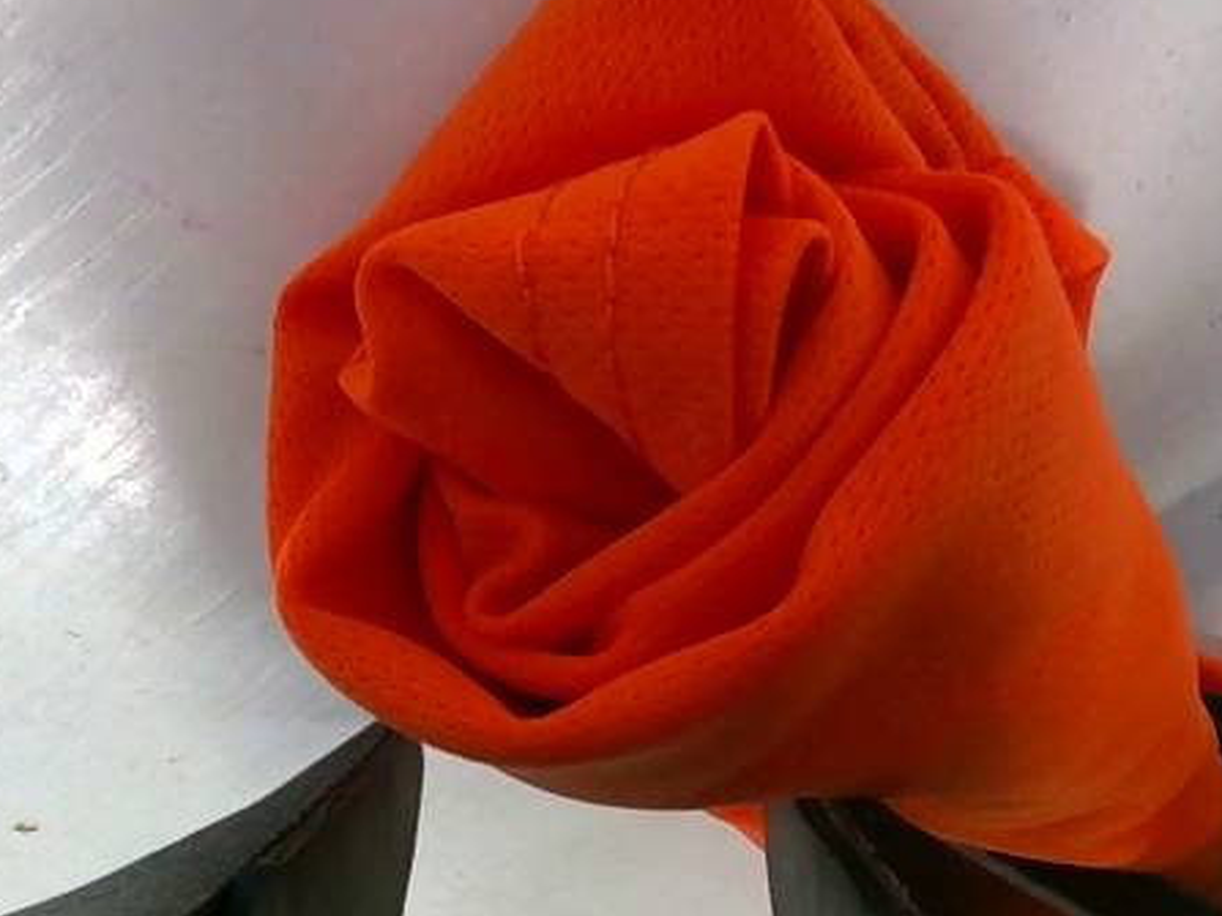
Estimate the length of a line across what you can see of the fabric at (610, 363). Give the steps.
Actual size: about 7.7 cm
Endpoints: (281, 312), (1112, 443)
Size in the image = sqrt((1112 - 281)^2 + (443 - 312)^2) = 841 px
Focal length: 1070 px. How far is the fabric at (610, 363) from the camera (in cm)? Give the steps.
Depth = focal length * actual size / size in the image = 1070 * 7.7 / 841 = 9.8 cm
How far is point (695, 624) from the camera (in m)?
0.09
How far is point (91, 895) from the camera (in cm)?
8.7
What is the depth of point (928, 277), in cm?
8.6
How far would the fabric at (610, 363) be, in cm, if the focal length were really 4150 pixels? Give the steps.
Depth = focal length * actual size / size in the image = 4150 * 7.7 / 841 = 38.0 cm
